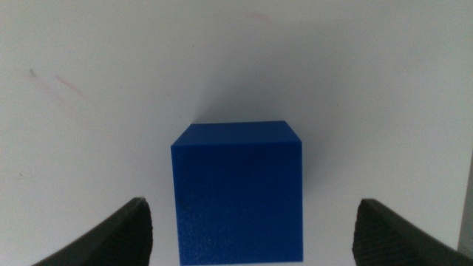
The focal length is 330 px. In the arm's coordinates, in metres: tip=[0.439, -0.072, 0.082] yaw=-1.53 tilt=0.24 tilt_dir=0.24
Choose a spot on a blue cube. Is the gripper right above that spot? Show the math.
Blue cube: at (236, 193)
Spot straight below the gripper: (255, 205)
Error right in the image ~ -0.008 m
Error up in the image ~ 0.004 m
Image right, in the arm's axes = (cos(yaw), sin(yaw)) = (cos(-1.53), sin(-1.53)) = (0.041, -0.999)
Image up, in the arm's axes = (-sin(yaw), cos(yaw)) = (0.999, 0.041)
Move = error right * image right + error up * image up = -0.008 * (0.041, -0.999) + 0.004 * (0.999, 0.041) = (0.004, 0.008) m
Target = tip + move = (0.439, -0.072) + (0.004, 0.008) = (0.443, -0.064) m
Distance to move = sqrt(0.004**2 + 0.008**2) = 0.009 m
Lined up (within 0.02 m)? 0.009 < 0.02, so yes
